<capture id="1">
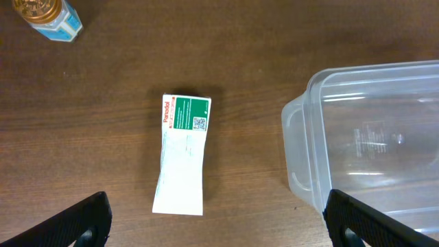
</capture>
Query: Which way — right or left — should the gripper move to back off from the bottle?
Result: right
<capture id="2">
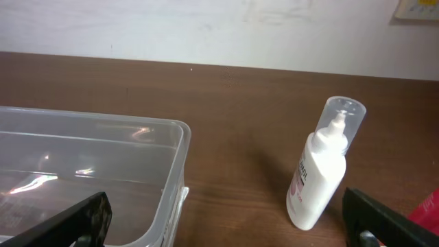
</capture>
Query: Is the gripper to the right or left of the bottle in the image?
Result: left
